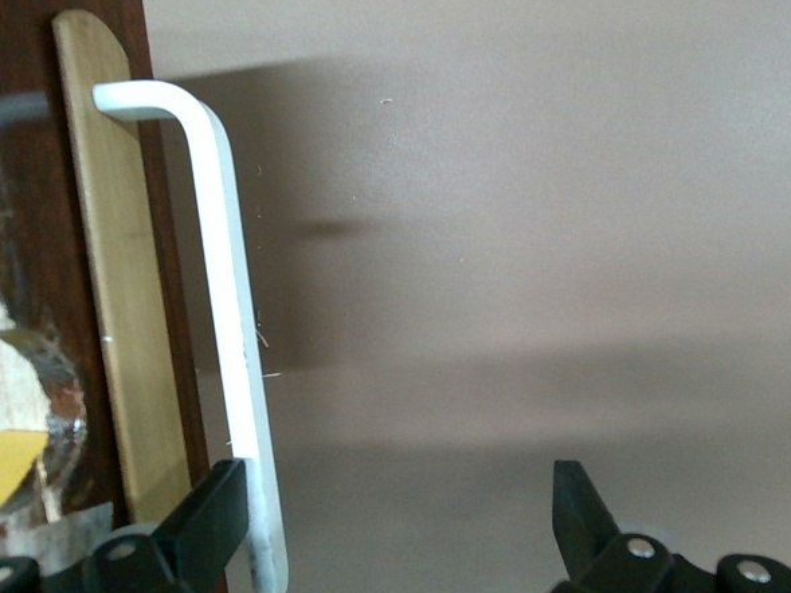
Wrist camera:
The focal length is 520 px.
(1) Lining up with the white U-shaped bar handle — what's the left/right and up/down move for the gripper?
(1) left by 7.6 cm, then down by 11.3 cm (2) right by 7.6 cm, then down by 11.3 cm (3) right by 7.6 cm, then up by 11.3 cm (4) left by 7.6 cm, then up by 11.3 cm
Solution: 4
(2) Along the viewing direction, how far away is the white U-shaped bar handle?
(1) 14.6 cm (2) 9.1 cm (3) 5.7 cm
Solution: 1
